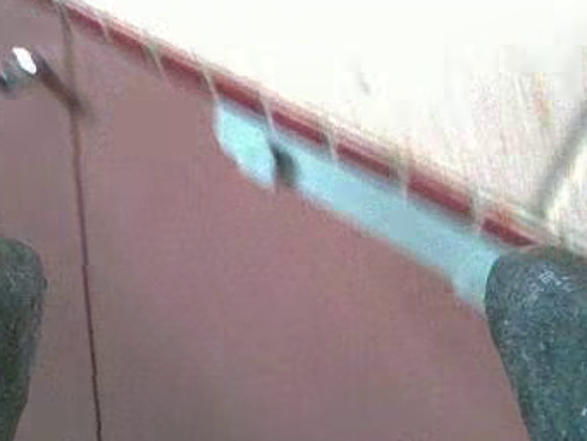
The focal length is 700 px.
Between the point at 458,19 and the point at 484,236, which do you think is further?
the point at 484,236

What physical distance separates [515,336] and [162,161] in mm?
248

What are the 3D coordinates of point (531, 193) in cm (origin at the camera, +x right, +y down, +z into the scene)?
(5.2, -0.6, 16.0)

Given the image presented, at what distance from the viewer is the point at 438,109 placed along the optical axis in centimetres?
16.1

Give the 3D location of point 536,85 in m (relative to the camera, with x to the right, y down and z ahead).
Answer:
(0.048, -0.027, 0.145)

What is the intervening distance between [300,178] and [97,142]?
12.9cm

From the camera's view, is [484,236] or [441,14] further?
[484,236]

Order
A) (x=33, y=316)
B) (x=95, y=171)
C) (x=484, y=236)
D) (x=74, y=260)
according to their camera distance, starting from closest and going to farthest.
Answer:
(x=33, y=316), (x=484, y=236), (x=95, y=171), (x=74, y=260)

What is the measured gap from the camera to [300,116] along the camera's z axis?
0.187 metres

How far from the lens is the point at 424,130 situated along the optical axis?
0.166 metres

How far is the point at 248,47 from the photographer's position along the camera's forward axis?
0.183 m

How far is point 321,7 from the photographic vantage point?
16.3 cm

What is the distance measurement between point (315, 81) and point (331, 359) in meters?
0.181

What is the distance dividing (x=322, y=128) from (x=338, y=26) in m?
0.030

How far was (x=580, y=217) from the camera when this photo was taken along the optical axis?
6.11 inches

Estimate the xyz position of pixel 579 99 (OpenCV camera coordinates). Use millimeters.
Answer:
(55, -24, 141)

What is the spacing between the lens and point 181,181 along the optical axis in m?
0.323

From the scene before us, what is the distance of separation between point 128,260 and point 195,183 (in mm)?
103

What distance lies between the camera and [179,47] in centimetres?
20.0

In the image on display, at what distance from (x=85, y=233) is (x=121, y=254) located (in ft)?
0.101

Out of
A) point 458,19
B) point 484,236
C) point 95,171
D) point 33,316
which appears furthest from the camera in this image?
point 95,171

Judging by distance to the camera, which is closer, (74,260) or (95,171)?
(95,171)

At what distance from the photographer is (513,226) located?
168 mm
